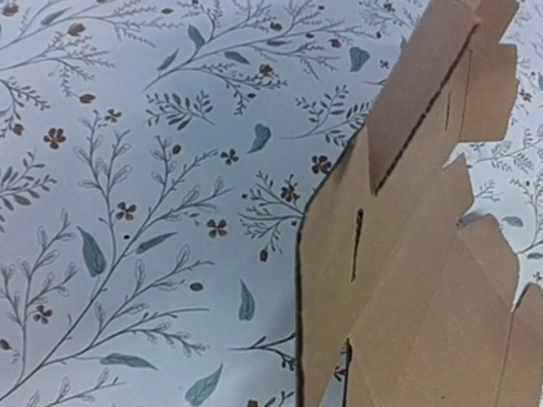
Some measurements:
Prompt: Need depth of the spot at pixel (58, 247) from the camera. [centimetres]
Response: Depth: 26.4 cm.

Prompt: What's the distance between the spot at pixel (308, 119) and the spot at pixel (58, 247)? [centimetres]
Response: The distance is about 20.8 cm.

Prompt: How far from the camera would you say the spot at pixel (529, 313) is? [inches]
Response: 12.5 in, roughly.

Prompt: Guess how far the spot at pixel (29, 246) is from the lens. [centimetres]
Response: Maybe 26.0 cm.

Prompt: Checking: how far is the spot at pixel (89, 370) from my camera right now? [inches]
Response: 9.5 in.

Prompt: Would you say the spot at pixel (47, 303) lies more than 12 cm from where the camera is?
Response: Yep.

